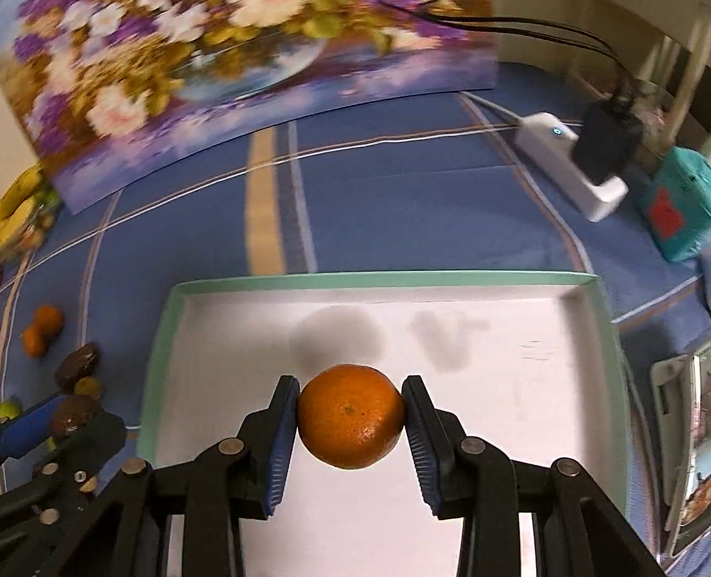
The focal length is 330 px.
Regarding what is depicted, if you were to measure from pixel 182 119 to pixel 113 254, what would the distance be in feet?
0.541

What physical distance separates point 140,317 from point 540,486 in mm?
284

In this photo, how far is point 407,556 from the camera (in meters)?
0.138

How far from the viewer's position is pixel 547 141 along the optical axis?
23.8cm

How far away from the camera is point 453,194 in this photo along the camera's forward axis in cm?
24.8

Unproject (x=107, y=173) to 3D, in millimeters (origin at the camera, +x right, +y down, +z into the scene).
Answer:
(-310, -148, 308)

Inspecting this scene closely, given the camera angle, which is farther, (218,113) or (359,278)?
(218,113)

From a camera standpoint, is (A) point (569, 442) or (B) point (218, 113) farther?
(B) point (218, 113)

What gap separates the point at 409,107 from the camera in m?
0.315

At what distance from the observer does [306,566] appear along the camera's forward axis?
0.140m

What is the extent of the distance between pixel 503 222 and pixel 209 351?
23.6 centimetres

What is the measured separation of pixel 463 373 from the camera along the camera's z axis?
18.5 centimetres

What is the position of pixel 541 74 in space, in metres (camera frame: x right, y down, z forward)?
(0.279, -0.321, 0.353)

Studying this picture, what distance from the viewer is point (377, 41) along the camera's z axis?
0.270 meters

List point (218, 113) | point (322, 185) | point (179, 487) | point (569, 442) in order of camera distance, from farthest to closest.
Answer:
point (218, 113)
point (322, 185)
point (569, 442)
point (179, 487)

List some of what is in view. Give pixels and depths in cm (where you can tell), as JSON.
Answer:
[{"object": "orange", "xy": [350, 416], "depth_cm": 9.9}, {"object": "power strip", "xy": [568, 166], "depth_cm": 22.5}, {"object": "teal box", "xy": [692, 211]}]

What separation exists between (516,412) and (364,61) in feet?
1.134

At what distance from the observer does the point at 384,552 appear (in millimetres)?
141
